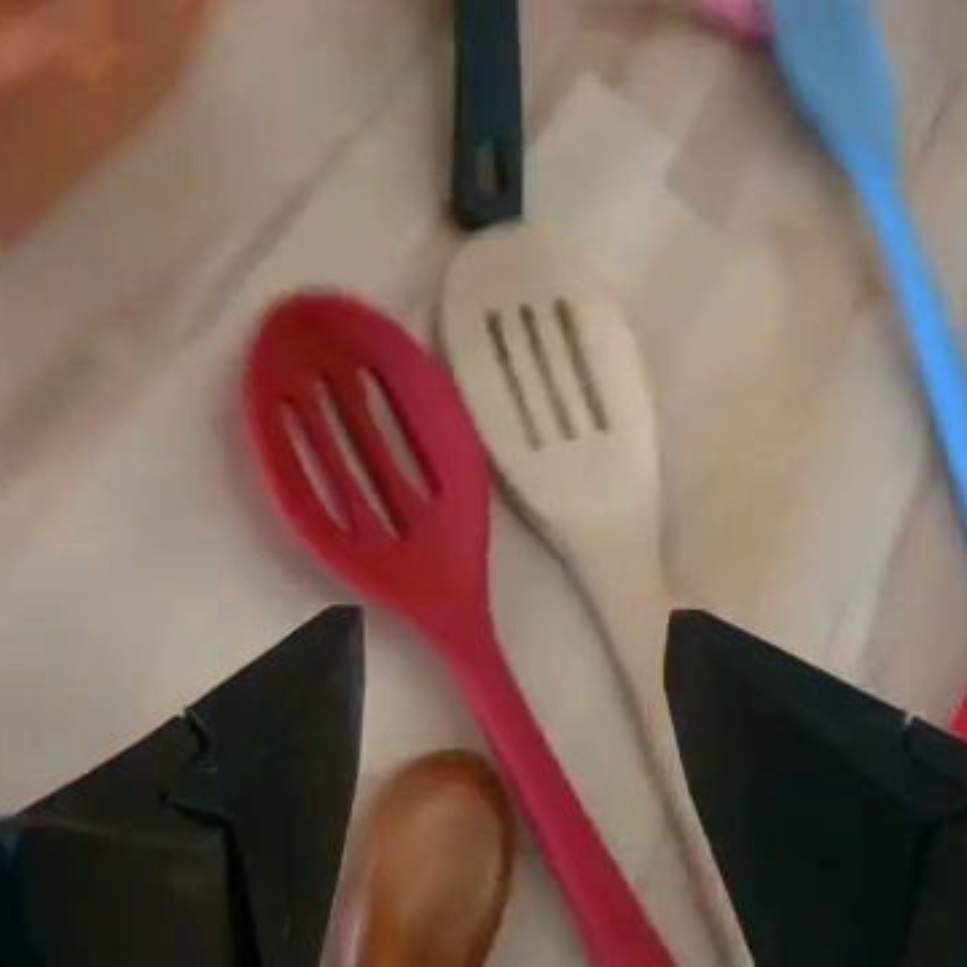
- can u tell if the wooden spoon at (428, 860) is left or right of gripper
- Looks like left.
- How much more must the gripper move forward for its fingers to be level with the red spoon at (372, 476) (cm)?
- That'd be 12 cm.
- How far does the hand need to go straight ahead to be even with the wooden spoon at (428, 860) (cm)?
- That'd be 6 cm.
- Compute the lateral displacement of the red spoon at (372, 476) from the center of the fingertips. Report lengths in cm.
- That's 3 cm to the left.
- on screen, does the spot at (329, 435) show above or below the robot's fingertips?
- In the camera image, the spot at (329, 435) is above the robot's fingertips.
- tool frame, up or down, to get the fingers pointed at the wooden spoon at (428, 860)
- The gripper should go down.
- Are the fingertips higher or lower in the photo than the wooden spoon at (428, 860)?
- The fingertips are higher in the photo.
